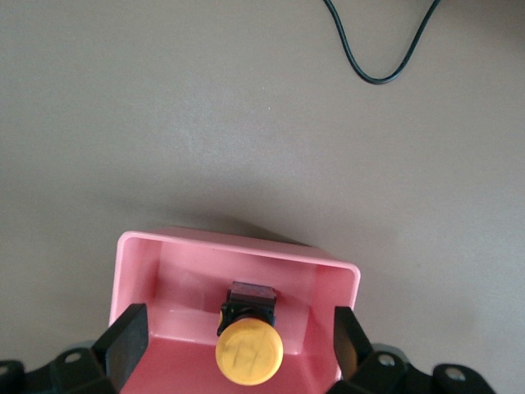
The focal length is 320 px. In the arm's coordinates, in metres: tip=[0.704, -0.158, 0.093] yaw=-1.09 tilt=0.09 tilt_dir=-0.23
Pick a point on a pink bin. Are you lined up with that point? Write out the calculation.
Pink bin: pixel (175, 270)
Where the gripper would land: (243, 265)
Gap right in the picture ≈ -0.056 m
Gap up in the picture ≈ -0.003 m
Picture right, in the arm's axes = (cos(yaw), sin(yaw)) = (cos(-1.09), sin(-1.09)) = (0.462, -0.887)
Picture up, in the arm's axes = (-sin(yaw), cos(yaw)) = (0.887, 0.462)
Move = gap right × picture right + gap up × picture up = -0.056 × (0.462, -0.887) + (-0.003) × (0.887, 0.462) = (-0.029, 0.048) m
Goal = tip + move = (0.704, -0.158) + (-0.029, 0.048) = (0.675, -0.110) m
Length of the move = √((-0.029)² + 0.048²) = 0.056 m
Lined up (within 0.02 m)? 0.056 ≥ 0.02, so no
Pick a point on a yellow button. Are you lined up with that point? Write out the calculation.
Yellow button: pixel (248, 350)
Where the gripper would land: (243, 265)
Gap right in the picture ≈ 0.002 m
Gap up in the picture ≈ -0.028 m
Picture right, in the arm's axes = (cos(yaw), sin(yaw)) = (cos(-1.09), sin(-1.09)) = (0.462, -0.887)
Picture up, in the arm's axes = (-sin(yaw), cos(yaw)) = (0.887, 0.462)
Move = gap right × picture right + gap up × picture up = 0.002 × (0.462, -0.887) + (-0.028) × (0.887, 0.462) = (-0.024, -0.015) m
Goal = tip + move = (0.704, -0.158) + (-0.024, -0.015) = (0.680, -0.173) m
Length of the move = √((-0.024)² + (-0.015)²) = 0.028 m
Lined up (within 0.02 m)? 0.028 ≥ 0.02, so no
